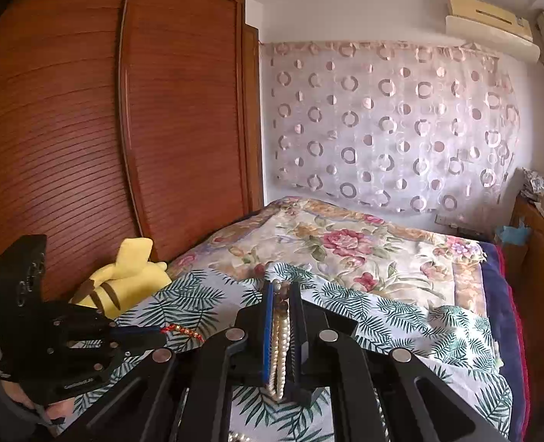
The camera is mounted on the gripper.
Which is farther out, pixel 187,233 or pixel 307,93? pixel 307,93
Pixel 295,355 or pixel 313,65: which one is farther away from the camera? pixel 313,65
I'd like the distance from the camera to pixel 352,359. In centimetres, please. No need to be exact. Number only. 6
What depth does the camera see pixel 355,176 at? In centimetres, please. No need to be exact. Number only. 198
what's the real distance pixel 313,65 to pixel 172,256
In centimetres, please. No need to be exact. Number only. 193
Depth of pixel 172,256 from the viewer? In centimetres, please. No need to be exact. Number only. 106
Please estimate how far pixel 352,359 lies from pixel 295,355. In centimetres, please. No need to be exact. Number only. 2
